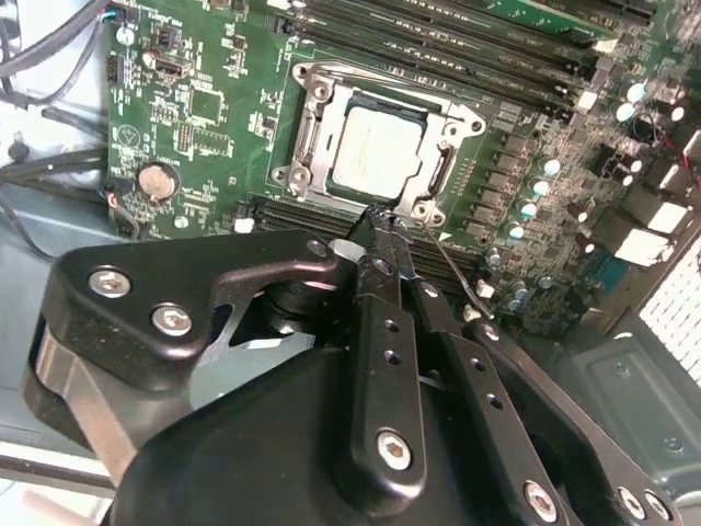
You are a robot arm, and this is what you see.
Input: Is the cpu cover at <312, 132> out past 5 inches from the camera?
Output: yes
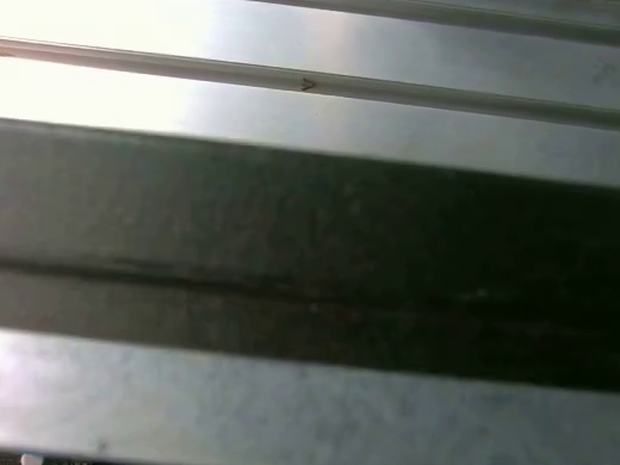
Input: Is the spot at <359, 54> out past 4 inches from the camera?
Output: yes
